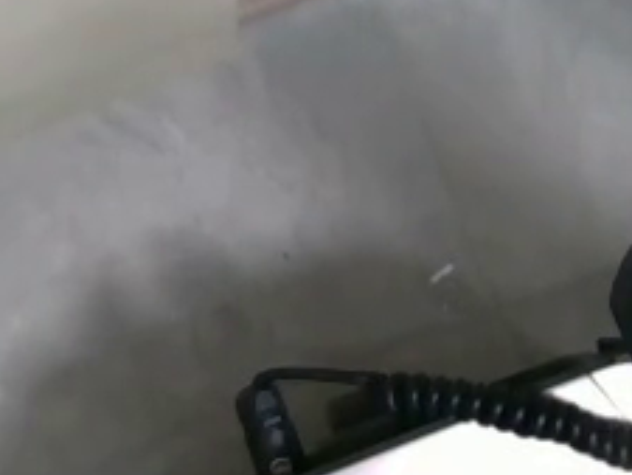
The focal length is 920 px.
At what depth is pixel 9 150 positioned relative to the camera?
2.290ft

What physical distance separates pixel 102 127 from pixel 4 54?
31.1 cm

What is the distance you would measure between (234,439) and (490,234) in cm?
25.8

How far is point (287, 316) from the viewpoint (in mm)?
716

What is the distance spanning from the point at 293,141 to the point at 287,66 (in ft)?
0.194

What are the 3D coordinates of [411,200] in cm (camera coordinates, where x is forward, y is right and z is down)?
(73.1, 7.2, -2.8)

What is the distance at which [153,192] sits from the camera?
2.323 ft

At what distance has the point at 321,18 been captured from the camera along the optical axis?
73.2 centimetres

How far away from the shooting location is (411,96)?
0.735 metres

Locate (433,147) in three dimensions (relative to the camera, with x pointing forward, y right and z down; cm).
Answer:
(73.5, 8.9, -6.9)

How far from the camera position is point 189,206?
0.711 meters

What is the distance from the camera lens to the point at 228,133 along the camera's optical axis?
0.718 meters

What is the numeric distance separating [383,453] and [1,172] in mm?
397

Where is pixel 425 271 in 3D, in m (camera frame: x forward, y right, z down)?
(0.729, 0.083, 0.027)

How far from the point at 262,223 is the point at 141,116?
0.126 meters

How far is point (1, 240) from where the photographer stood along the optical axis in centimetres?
69.2

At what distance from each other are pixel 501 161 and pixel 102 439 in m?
0.382

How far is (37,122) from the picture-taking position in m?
0.519
